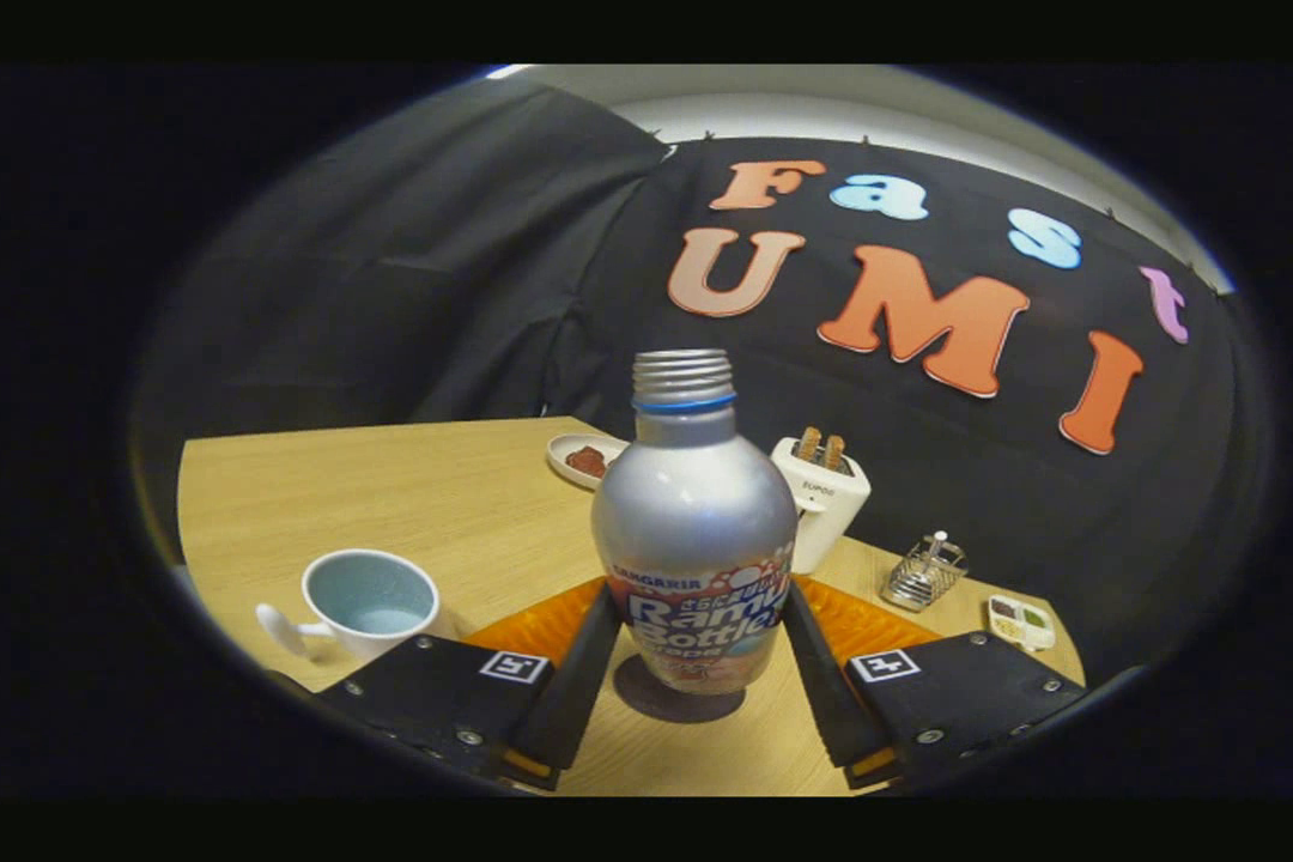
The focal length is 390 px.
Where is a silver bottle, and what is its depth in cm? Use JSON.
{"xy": [693, 552], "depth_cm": 9.7}
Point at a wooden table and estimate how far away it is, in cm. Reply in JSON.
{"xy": [418, 502], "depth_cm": 33.5}
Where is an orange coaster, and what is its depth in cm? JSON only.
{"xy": [862, 623], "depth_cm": 10.2}
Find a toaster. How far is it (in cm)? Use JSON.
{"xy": [821, 497], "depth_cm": 42.9}
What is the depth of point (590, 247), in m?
0.769
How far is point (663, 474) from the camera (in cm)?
10.2
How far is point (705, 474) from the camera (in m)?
0.102
